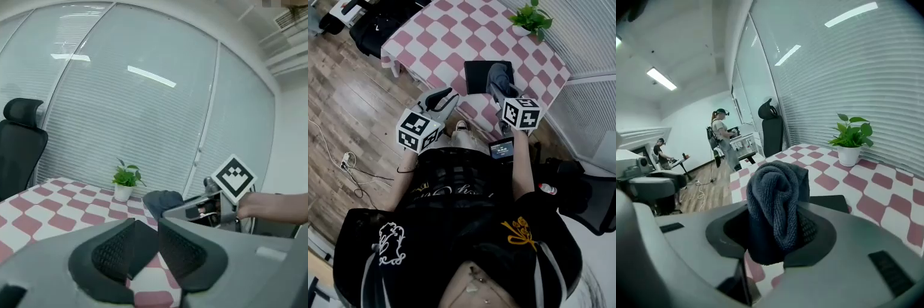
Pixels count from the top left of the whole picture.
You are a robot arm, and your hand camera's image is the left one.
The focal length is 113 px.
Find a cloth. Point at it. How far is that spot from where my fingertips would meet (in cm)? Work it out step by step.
Where the fingertips would meet: at (154, 216), depth ≈ 11.0 cm
Cloth: at (160, 198), depth ≈ 24.4 cm
Ahead = object depth - fingertip depth = 24.4 - 11.0 = 13.4 cm
Right of the fingertips ≈ 2.2 cm
Down from the fingertips ≈ 2.1 cm
Total distance = √(ahead² + right² + down²) = √(13.4² + 2.2² + 2.1²) = 13.7 cm
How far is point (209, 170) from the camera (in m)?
0.824
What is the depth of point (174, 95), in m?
0.712
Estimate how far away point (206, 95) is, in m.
0.748
